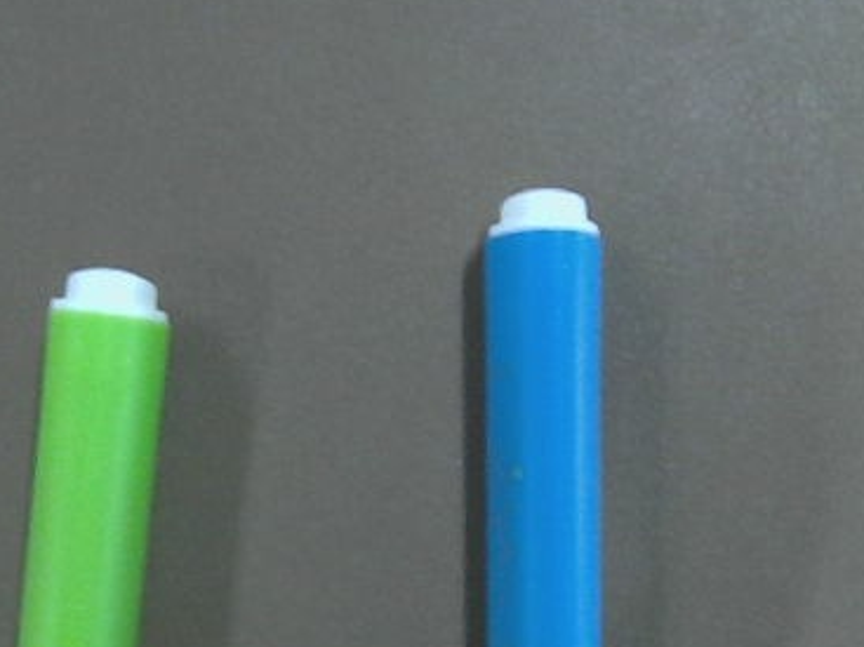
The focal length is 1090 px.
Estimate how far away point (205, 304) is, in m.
0.156
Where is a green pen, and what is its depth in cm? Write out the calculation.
Pixel: (107, 325)
Edges: (22, 623), (136, 634)
Size in pixels = √((136 − 22)² + (634 − 623)²) = 115 px
True size ≈ 1.5 cm
Depth = focal length × true size ÷ size in pixels = 1090 × 1.5 ÷ 115 = 14.2 cm
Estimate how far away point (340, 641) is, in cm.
15.6
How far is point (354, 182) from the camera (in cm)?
15.7
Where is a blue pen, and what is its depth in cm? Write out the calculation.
Pixel: (547, 241)
Edges: (489, 586), (600, 585)
Size in pixels = √((600 − 489)² + (586 − 585)²) = 111 px
True size ≈ 1.5 cm
Depth = focal length × true size ÷ size in pixels = 1090 × 1.5 ÷ 111 = 14.7 cm
